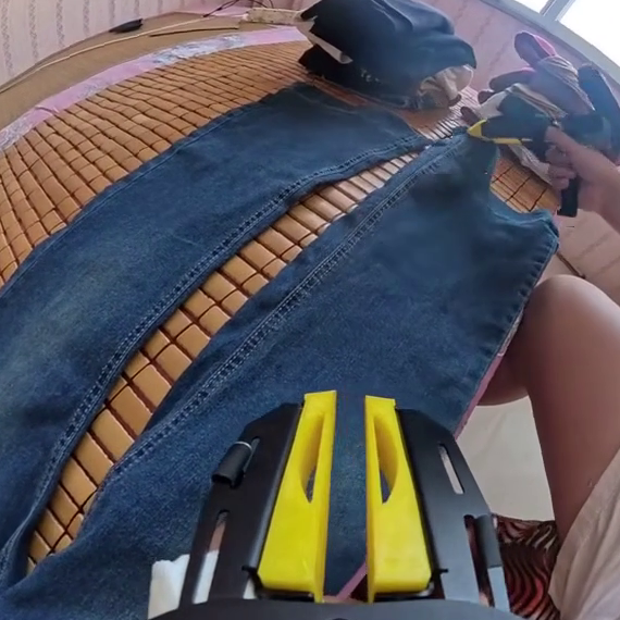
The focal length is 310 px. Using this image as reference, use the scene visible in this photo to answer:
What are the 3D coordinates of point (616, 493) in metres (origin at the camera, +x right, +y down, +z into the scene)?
(0.280, 0.146, 0.151)

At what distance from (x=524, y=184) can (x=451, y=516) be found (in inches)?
25.95

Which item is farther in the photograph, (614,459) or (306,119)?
(306,119)

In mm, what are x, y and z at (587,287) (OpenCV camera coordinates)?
(361, -56, 308)

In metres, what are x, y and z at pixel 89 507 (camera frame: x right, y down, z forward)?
(-0.173, 0.130, 0.165)

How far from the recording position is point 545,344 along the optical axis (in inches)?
12.36

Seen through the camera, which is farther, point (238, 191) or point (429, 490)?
point (238, 191)

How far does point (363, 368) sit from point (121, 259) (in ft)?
0.825

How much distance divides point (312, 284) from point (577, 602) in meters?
0.407

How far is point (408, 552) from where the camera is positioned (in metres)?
0.051

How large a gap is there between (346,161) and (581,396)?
405 mm

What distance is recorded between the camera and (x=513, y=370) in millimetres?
393

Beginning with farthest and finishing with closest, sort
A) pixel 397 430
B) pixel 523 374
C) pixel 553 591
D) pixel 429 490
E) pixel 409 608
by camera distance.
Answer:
1. pixel 523 374
2. pixel 553 591
3. pixel 397 430
4. pixel 429 490
5. pixel 409 608

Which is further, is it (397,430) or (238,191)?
(238,191)

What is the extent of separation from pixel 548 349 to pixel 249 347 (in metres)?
0.347

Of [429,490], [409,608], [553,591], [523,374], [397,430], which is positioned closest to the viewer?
[409,608]

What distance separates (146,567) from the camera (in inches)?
5.37

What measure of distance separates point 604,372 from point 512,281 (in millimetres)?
145

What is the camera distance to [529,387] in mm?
347

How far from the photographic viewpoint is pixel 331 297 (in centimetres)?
26.4

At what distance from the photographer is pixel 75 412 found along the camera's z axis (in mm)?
195

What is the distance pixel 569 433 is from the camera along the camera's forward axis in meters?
0.240

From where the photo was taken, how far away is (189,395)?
0.206 m
